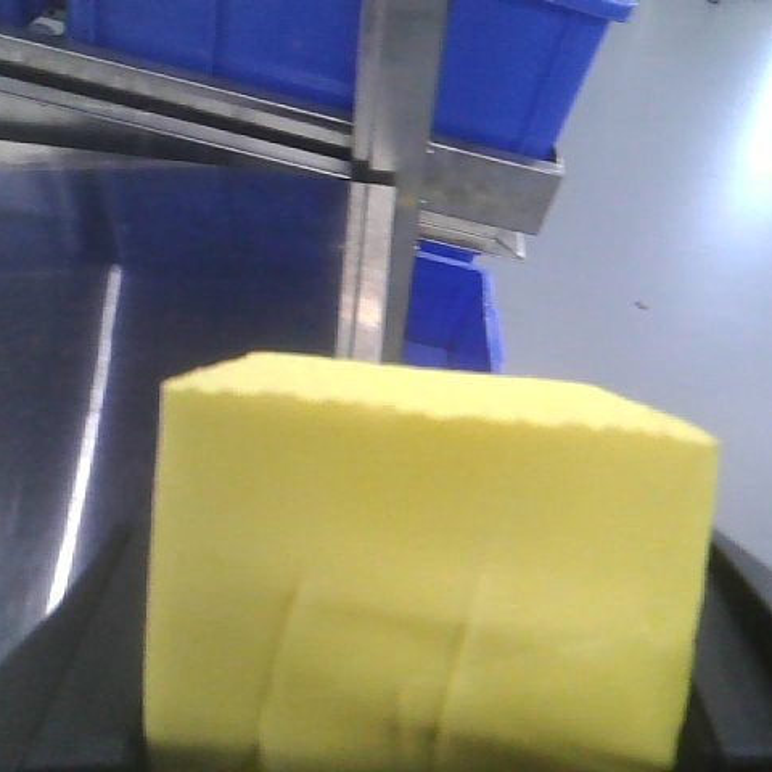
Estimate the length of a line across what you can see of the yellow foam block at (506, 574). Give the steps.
Real size ~ 5.4 cm
Edges: (149, 559), (704, 583)
Apparent size = sqrt((704 - 149)**2 + (583 - 559)**2) = 556 px
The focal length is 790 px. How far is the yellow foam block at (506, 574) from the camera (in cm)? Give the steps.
Distance = focal length * real size / apparent size = 790 * 5.4 / 556 = 7.7 cm
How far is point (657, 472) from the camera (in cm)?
7.4
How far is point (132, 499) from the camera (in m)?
0.38
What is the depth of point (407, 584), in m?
0.08
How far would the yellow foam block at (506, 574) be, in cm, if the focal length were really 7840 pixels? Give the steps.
Distance = focal length * real size / apparent size = 7840 * 5.4 / 556 = 76.1 cm
